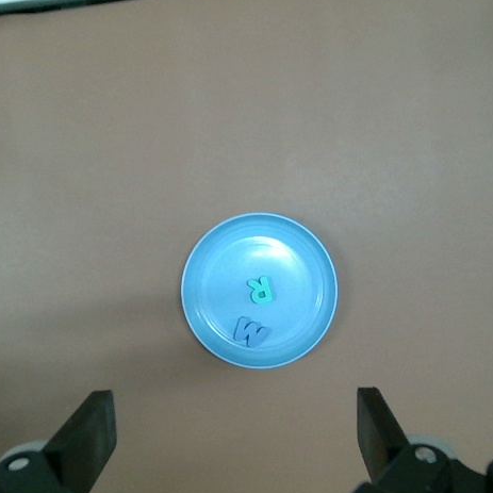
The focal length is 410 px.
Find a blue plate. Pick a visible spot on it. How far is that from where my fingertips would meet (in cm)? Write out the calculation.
Where the fingertips would meet: at (237, 394), depth: about 16.4 cm
Blue plate: at (258, 280), depth: about 53.9 cm
Ahead = object depth - fingertip depth = 53.9 - 16.4 = 37.5 cm
Right of the fingertips: about 0.3 cm
Down from the fingertips: about -1.3 cm
Distance = sqrt(ahead^2 + right^2 + down^2) = sqrt(37.5^2 + 0.3^2 + (-1.3)^2) = 37.5 cm
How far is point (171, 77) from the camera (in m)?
0.544
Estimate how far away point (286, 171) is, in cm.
54.5
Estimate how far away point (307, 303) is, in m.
0.539
